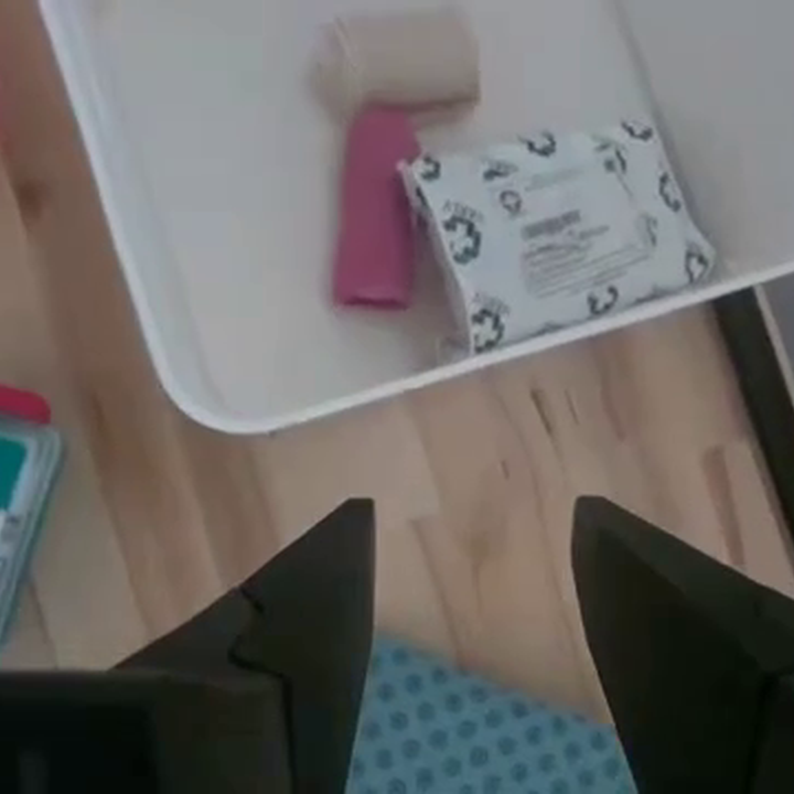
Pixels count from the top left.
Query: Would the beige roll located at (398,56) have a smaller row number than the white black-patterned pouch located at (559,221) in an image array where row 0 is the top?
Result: Yes.
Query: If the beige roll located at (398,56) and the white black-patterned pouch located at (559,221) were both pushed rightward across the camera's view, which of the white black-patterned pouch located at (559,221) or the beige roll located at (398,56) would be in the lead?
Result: The white black-patterned pouch.
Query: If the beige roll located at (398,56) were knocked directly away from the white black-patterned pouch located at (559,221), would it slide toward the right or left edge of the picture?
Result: Left.
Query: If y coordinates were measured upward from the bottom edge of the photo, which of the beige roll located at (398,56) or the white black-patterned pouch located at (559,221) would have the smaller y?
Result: The white black-patterned pouch.
